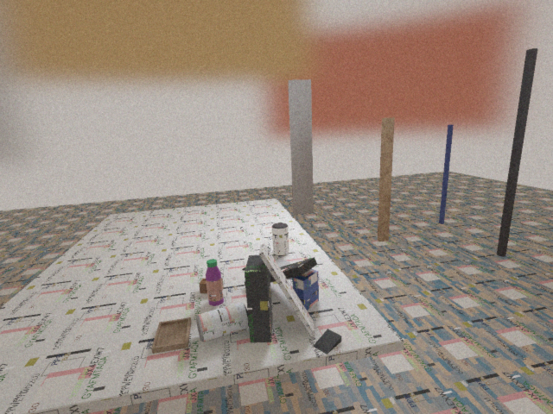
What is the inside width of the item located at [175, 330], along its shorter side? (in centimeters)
7 cm.
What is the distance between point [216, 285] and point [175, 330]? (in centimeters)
16 cm.
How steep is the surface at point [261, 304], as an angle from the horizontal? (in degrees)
90 deg.
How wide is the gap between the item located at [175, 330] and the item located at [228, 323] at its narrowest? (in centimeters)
2 cm.
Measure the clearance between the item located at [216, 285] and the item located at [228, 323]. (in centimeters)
10 cm.
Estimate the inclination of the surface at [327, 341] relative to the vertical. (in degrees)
75 deg.
